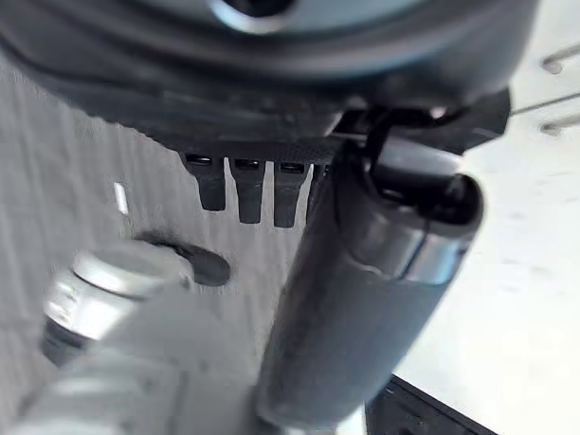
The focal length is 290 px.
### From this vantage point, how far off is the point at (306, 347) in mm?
69 mm

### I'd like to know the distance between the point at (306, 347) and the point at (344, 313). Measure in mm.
15 mm

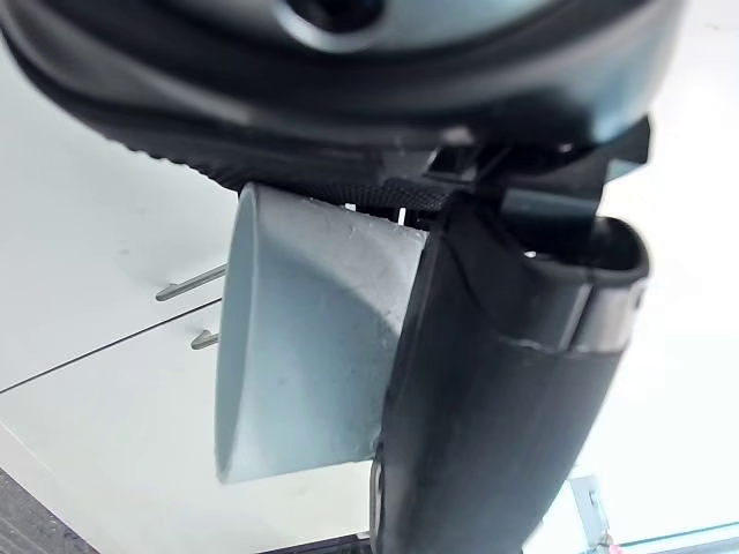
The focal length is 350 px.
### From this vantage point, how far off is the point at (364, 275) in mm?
91 mm

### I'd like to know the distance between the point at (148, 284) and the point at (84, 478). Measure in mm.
503 mm

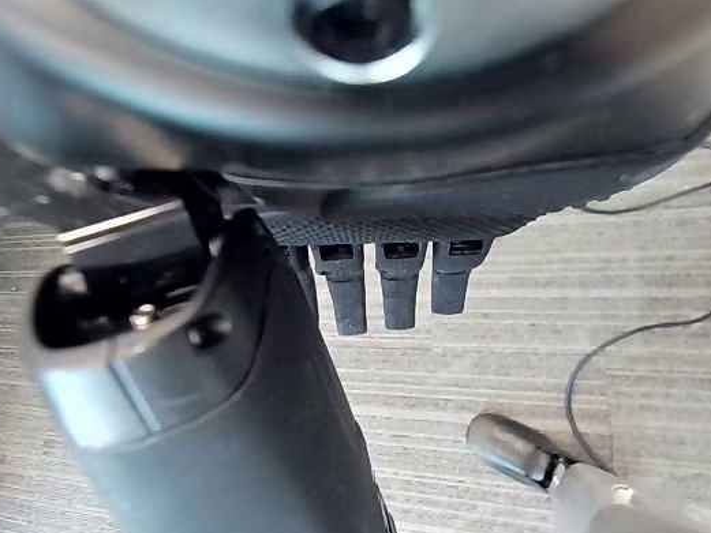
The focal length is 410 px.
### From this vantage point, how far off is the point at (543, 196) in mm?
68 mm

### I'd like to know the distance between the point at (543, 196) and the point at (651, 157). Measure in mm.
16 mm

